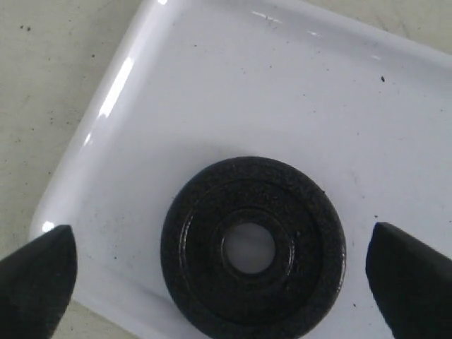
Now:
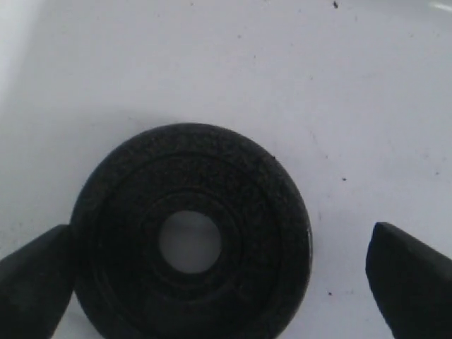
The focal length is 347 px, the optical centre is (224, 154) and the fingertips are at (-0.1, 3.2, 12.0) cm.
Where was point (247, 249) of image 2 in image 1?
[295, 259]
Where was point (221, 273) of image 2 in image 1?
[273, 275]
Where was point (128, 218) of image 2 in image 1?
[207, 223]
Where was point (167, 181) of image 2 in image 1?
[239, 198]
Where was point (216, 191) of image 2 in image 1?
[276, 211]
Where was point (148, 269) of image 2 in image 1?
[218, 261]
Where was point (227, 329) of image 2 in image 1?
[274, 316]
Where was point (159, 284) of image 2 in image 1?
[225, 274]
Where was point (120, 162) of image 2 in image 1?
[208, 180]
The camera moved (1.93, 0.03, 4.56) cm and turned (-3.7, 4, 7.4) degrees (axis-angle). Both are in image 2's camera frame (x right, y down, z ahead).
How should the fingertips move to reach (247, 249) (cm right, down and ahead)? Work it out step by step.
Same point in image 1: (295, 259)
Lens distortion: small
With the camera's turn undone = (295, 259) rotated by (3.7, -4, -7.4) degrees = (280, 226)
Disparity in x = 280 - 247 = 33 px
Pixels from centre = 280 - 224 = 56 px
Depth = (focal length * move right - pixels from centre * move ahead) / disparity = (347 * 1.93 - 56 * 4.56) / 33 = (669.71 - 255.36) / 33 = 414.35 / 33 = 12.6 cm
Right of the camera = (x - centre x) * depth / focal length = (247 - 224) * 12.6 / 347 = 0.8 cm
Down from the camera = (y - centre y) * depth / focal length = (249 - 154) * 12.6 / 347 = 3.4 cm
From the fingertips = (right, down, depth) - fingertips = (0.8, 3.4, 12.6) - (-0.1, 3.2, 12.0) = (0.9, 0.2, 0.6) cm
Would closing now pinch that exact spot? yes
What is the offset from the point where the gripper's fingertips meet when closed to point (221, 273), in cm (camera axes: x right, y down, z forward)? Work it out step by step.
Same point in image 1: (273, 275)
Lens distortion: small
With the camera's turn undone = (273, 275) rotated by (3.7, -4, -7.4) degrees = (261, 244)
Disparity in x = 261 - 221 = 40 px
Pixels from centre = 261 - 224 = 37 px
Depth = (focal length * move right - pixels from centre * move ahead) / disparity = (347 * 1.93 - 37 * 4.56) / 40 = (669.71 - 168.72) / 40 = 500.99 / 40 = 12.5 cm
Right of the camera = (x - centre x) * depth / focal length = (221 - 224) * 12.5 / 347 = -0.1 cm
Down from the camera = (y - centre y) * depth / focal length = (273 - 154) * 12.5 / 347 = 4.3 cm
From the fingertips = (right, down, depth) - fingertips = (-0.1, 4.3, 12.5) - (-0.1, 3.2, 12.0) = (0.0, 1.1, 0.5) cm
Would closing now pinch that exact spot? maybe
